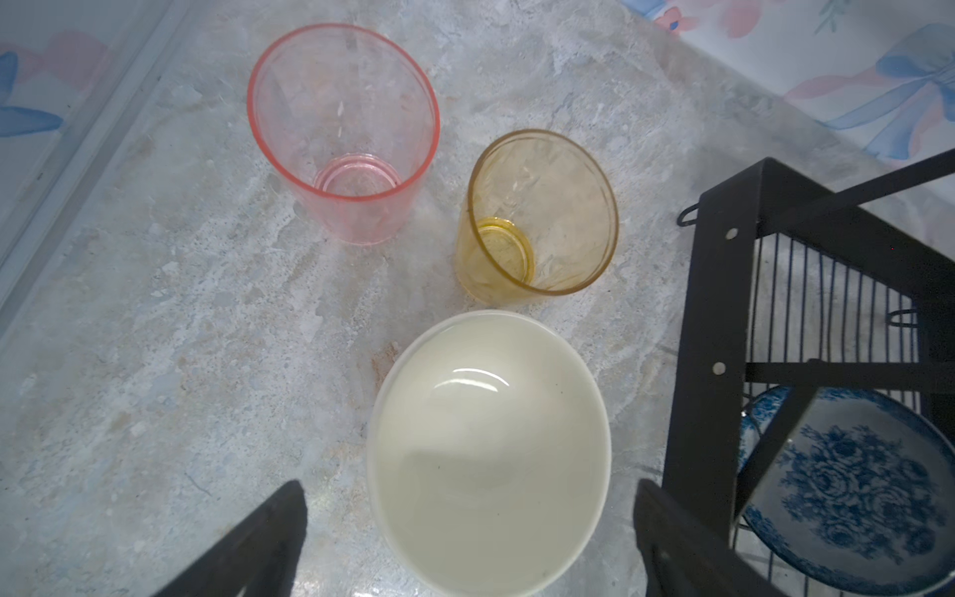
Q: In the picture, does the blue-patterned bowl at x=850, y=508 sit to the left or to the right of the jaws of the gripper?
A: right
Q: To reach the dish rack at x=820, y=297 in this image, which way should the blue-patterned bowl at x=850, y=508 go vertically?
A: up
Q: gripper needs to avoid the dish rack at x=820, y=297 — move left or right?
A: left
